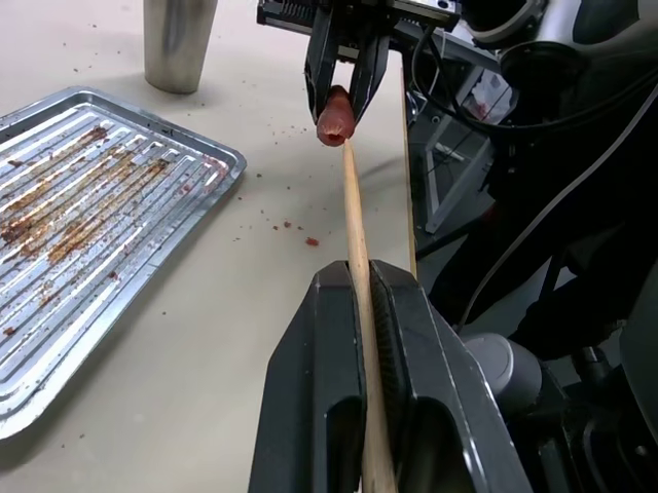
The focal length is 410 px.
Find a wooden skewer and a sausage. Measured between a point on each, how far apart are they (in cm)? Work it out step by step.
Wooden skewer: pixel (377, 477), depth ≈ 6.4 cm
Sausage: pixel (336, 123), depth ≈ 19.4 cm
Offset in the image plane ≈ 9.7 cm
Depth offset = 19.4 - 6.4 = 13.0 cm
Total distance = sqrt(offset in the image plane^2 + depth offset^2) = sqrt(9.7^2 + 13.0^2) = 16.2 cm
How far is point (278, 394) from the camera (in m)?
0.062
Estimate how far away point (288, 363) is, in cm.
6.6
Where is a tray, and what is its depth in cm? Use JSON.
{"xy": [106, 184], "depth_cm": 25.1}
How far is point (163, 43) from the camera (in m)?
0.337
